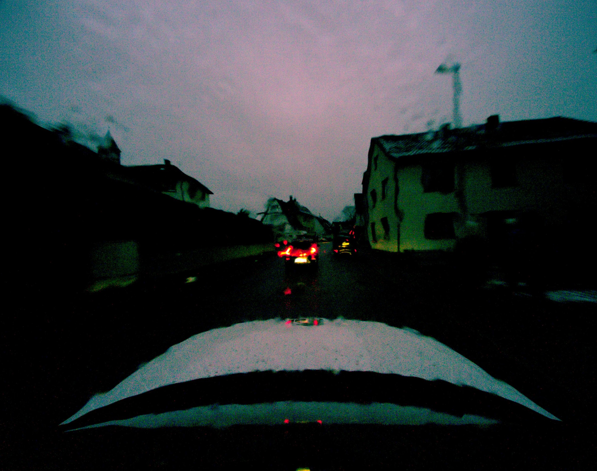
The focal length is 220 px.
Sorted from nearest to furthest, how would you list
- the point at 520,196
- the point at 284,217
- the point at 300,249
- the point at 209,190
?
the point at 300,249 → the point at 520,196 → the point at 209,190 → the point at 284,217

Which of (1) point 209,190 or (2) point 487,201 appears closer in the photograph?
(2) point 487,201

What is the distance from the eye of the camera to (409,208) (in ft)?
42.5

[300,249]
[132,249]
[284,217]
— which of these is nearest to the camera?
[132,249]

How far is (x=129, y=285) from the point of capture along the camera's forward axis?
7.10 metres

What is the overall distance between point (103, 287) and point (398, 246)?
12.8m

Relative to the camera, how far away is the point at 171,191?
95.1ft

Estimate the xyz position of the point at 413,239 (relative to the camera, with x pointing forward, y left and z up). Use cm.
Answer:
(1289, -641, -32)

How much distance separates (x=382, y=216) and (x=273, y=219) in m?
38.9

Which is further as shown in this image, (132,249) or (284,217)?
(284,217)

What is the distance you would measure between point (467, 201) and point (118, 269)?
16016 millimetres

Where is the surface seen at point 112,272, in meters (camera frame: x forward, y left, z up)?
(6.58, 5.61, -1.12)

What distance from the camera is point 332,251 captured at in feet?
55.8

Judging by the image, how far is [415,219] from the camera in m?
12.9

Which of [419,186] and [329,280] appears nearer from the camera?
[329,280]

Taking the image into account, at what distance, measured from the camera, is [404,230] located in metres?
13.0

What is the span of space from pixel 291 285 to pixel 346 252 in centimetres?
837

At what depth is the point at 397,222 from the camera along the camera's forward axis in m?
13.1

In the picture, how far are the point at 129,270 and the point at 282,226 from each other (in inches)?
1762

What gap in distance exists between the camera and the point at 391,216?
13528 millimetres

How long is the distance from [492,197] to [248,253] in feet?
52.9

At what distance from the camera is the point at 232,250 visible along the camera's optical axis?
49.3 feet

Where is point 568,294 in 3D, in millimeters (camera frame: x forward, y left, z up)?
(4806, -5717, -1283)
